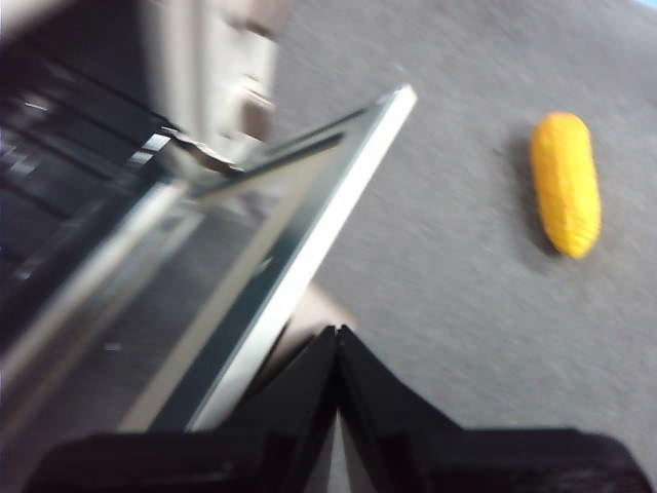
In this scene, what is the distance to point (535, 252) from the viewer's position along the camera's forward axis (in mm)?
367

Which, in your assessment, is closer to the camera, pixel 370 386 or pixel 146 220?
pixel 370 386

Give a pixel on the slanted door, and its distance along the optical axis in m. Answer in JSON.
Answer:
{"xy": [258, 278], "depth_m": 0.131}

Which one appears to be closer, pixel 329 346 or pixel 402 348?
pixel 329 346

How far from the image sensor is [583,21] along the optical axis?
0.55 metres

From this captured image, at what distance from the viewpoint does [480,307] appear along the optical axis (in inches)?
13.17

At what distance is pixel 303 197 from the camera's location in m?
0.15

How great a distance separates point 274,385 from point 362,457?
0.073ft

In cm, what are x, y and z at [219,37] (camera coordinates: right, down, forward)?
(-5.2, -9.3, 20.8)

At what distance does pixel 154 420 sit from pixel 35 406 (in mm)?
176

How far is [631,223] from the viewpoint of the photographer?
403 millimetres

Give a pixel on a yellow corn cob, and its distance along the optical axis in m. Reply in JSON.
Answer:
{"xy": [567, 182], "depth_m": 0.358}

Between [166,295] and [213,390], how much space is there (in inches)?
8.08

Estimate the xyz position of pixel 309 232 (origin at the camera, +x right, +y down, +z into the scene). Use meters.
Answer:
(-0.007, -0.004, 0.124)

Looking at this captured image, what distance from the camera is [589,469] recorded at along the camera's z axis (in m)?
0.05

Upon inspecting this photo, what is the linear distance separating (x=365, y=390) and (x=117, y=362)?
22.3 centimetres

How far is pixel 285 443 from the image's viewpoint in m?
0.07

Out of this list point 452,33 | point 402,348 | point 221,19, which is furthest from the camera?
point 452,33

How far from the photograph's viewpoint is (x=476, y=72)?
0.46 meters
